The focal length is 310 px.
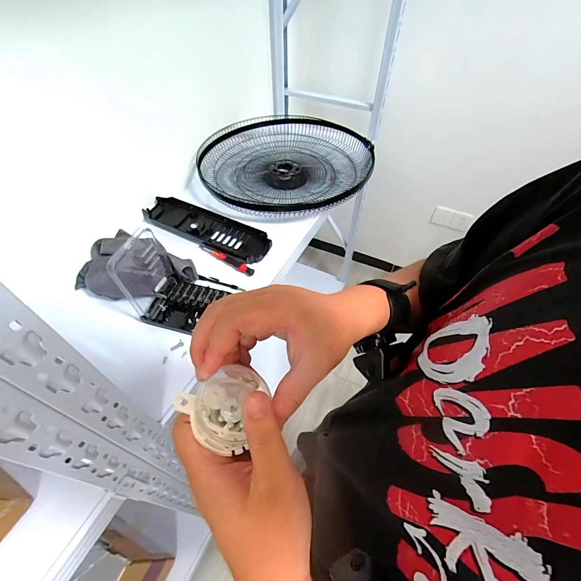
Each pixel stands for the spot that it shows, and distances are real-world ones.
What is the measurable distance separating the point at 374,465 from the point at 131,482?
1.323ft

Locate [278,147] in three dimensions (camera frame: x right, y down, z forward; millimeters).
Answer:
(-40, -464, 1010)

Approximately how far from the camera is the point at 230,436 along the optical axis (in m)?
0.20

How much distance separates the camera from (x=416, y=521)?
0.714ft

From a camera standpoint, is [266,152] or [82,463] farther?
[266,152]

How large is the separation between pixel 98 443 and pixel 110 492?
115mm

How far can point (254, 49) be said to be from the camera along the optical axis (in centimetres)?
103.3

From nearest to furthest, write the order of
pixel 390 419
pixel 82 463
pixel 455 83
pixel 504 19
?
pixel 390 419, pixel 82 463, pixel 504 19, pixel 455 83

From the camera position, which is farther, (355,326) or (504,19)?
(504,19)

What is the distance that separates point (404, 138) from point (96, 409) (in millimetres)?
1330

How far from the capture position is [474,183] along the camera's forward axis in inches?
58.13

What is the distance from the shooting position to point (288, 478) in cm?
18.3

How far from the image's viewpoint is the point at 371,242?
1.76 metres

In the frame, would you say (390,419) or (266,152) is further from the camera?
(266,152)

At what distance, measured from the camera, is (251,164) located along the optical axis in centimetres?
89.6

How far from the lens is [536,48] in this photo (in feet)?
3.40

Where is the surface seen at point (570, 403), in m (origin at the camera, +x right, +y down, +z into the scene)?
(0.151, 0.061, 0.167)

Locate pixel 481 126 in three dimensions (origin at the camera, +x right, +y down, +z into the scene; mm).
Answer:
(752, -645, 1221)

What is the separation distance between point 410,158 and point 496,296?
50.44 inches

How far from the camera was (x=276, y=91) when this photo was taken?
1119 mm

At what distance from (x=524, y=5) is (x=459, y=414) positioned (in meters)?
1.22

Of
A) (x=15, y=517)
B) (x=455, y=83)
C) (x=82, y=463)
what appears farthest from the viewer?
(x=455, y=83)

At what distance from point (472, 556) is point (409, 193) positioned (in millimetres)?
1500
